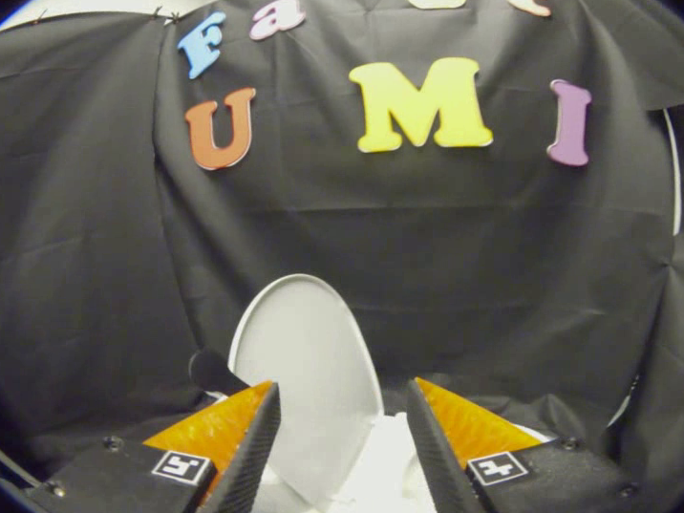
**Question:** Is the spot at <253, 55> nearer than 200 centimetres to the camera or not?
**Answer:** Yep

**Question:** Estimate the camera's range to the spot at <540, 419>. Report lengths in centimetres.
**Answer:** ~85.0 centimetres

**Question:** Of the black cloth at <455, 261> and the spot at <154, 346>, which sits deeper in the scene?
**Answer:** The spot at <154, 346>

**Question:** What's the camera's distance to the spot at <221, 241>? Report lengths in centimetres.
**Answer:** ~115.6 centimetres

